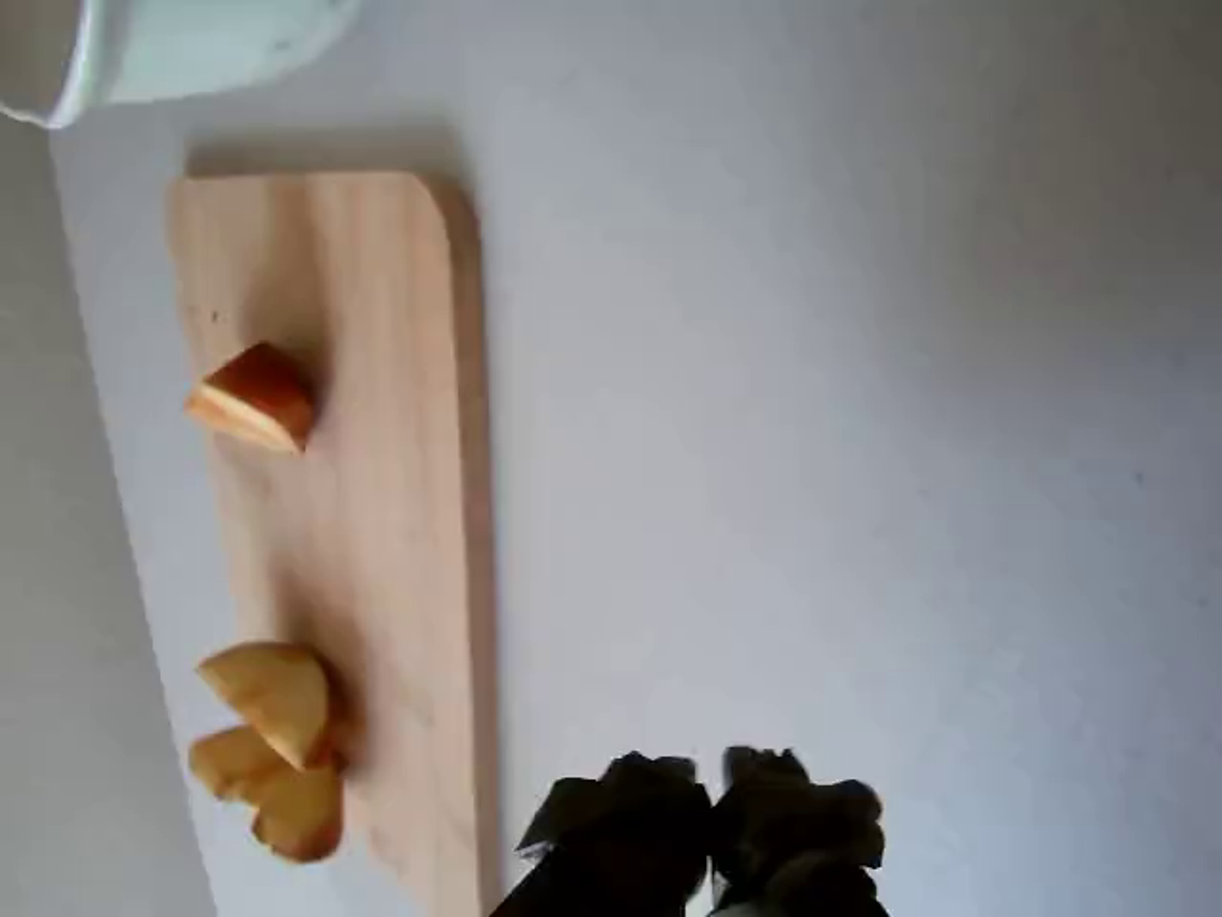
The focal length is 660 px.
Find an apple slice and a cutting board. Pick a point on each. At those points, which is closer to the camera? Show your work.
Apple slice: at (273, 682), depth ≈ 24.8 cm
Cutting board: at (358, 539), depth ≈ 21.8 cm
Compare the depths: 21.8 < 24.8
Answer: cutting board
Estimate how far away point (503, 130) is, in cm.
14.0
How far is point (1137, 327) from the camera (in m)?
0.09
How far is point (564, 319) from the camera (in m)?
0.14
